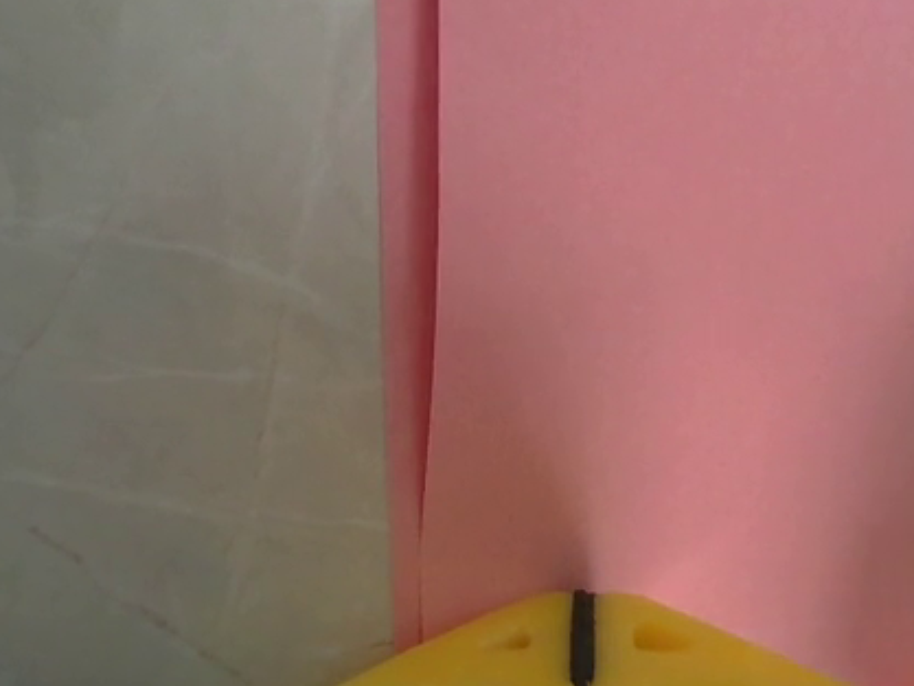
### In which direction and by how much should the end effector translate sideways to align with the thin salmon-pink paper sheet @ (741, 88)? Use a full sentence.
The side offset from the fingertips to the thin salmon-pink paper sheet @ (741, 88) works out to 0.6 inches to the right.

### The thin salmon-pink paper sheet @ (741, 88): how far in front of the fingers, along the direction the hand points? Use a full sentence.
Along where the gripper points, the separation between its tips and the thin salmon-pink paper sheet @ (741, 88) is 0.7 inches.

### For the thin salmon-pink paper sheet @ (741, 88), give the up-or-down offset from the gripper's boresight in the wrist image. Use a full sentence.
In the gripper's frame, the thin salmon-pink paper sheet @ (741, 88) sits relative to its pointing line, up or down, at 2.2 inches up.

